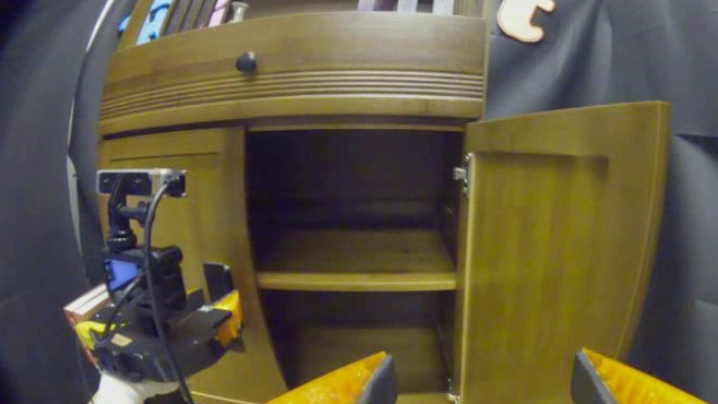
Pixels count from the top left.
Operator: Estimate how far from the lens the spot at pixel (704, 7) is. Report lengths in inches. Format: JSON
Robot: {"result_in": 15.9}
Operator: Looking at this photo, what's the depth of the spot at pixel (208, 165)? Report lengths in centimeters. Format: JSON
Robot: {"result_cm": 42.1}
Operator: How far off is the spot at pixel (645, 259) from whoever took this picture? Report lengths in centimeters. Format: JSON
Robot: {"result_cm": 12.2}
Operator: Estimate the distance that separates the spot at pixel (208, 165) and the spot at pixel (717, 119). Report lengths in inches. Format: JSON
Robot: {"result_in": 37.8}
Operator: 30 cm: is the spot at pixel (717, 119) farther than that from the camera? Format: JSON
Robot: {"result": true}
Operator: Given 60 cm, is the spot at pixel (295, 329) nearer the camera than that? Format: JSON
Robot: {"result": false}
